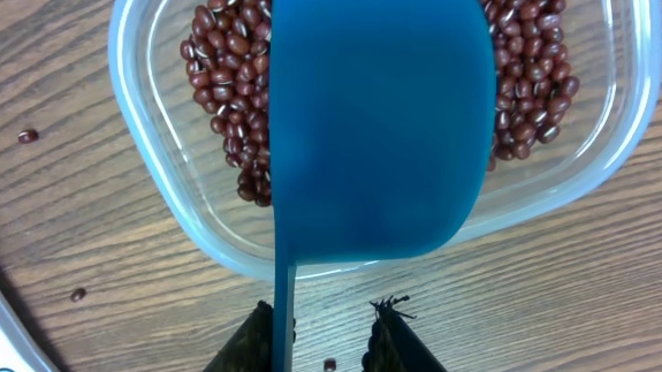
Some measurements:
If you measured straight from the surface at [294, 176] to the surface at [388, 162] with a ruler, what would you get? Roughly is fine.
3 centimetres
If you measured straight from the surface at [234, 161] to the surface at [419, 321] with a ruler, what would you get?
a) 45 centimetres
b) 9 centimetres
c) 26 centimetres
d) 15 centimetres
d)
If you measured straight from the surface at [447, 249] to the surface at [508, 367] with a ruler, what would you get?
a) 20 centimetres
b) 42 centimetres
c) 10 centimetres
c)
How much distance separates the camera from the surface at [447, 249]?
a) 10 centimetres
b) 21 centimetres
b)
